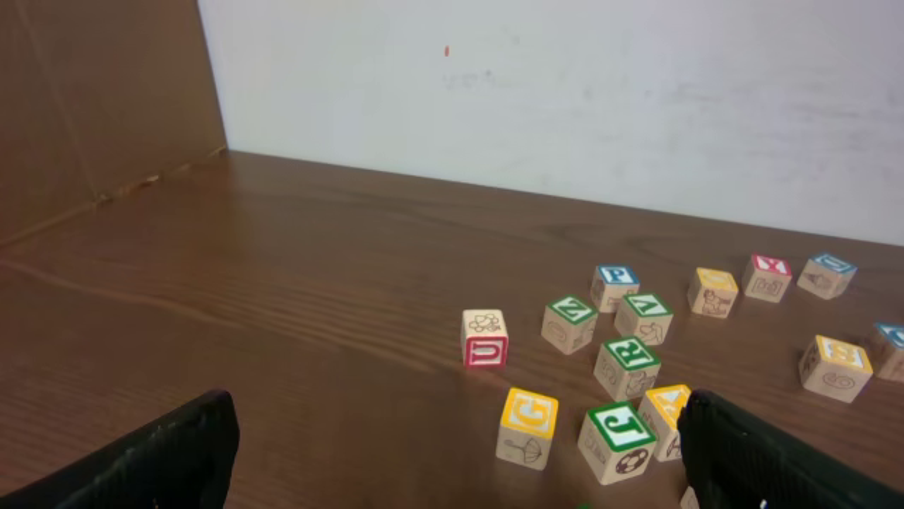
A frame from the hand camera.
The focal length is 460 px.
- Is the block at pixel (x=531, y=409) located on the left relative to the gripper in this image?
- no
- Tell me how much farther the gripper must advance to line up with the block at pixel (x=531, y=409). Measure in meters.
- About 0.131 m along the axis.
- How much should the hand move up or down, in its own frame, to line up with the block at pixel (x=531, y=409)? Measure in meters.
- Shift 0.127 m down.
